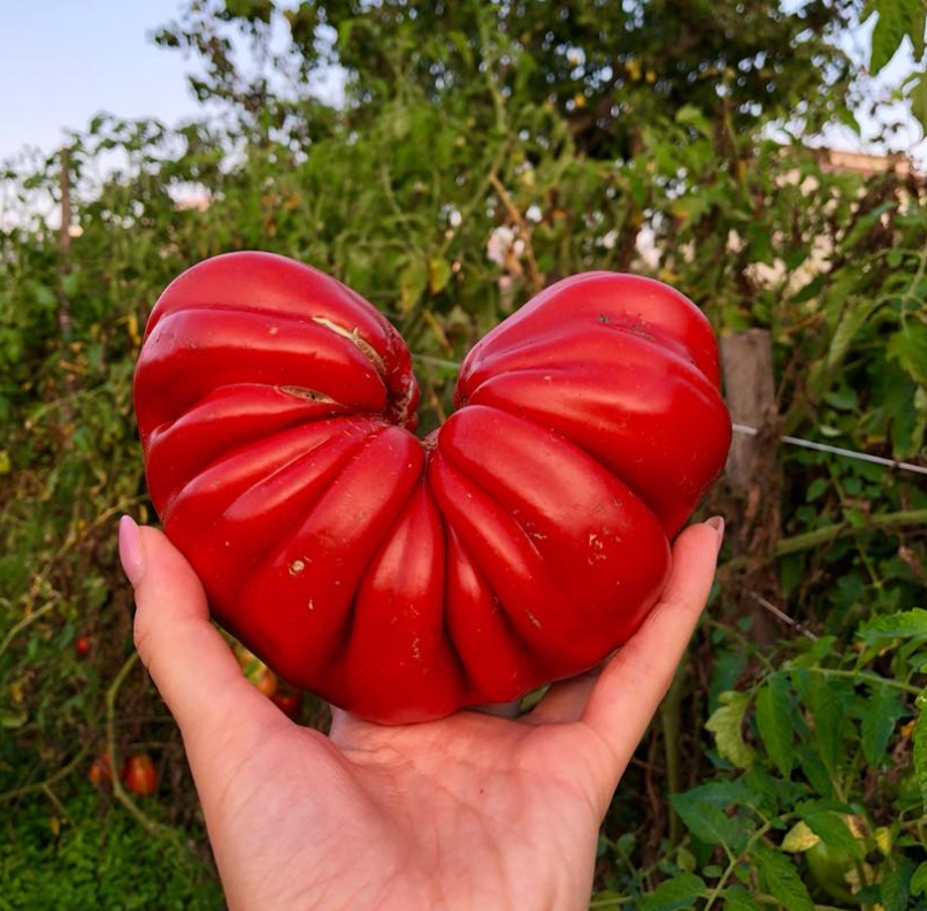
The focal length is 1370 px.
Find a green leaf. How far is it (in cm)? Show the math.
Location: (776, 722)
Opposite edges: (772, 675), (783, 776)
Apparent size = √((783 - 772)² + (776 - 675)²) = 102 px
Actual size ≈ 6.0 cm
Depth = focal length · actual size / apparent size = 1370 · 6.0 / 102 = 80.6 cm
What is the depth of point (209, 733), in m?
0.749
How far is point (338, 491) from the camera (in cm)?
75.0
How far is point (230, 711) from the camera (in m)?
0.752
